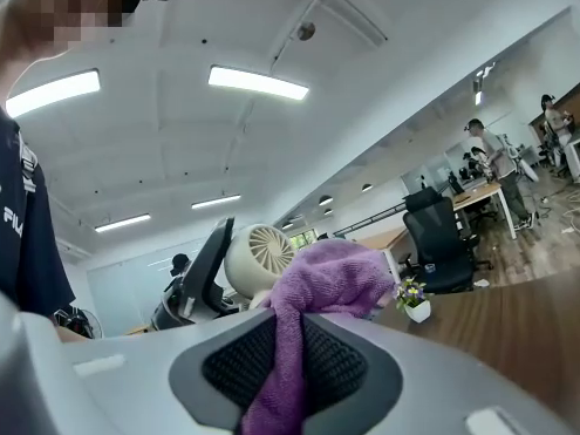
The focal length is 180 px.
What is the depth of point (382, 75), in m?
2.072
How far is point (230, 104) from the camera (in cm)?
268.4
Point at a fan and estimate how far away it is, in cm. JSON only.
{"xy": [259, 253], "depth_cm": 15.8}
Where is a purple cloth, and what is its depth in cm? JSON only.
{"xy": [334, 277], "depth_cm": 11.1}
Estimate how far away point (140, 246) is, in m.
3.851
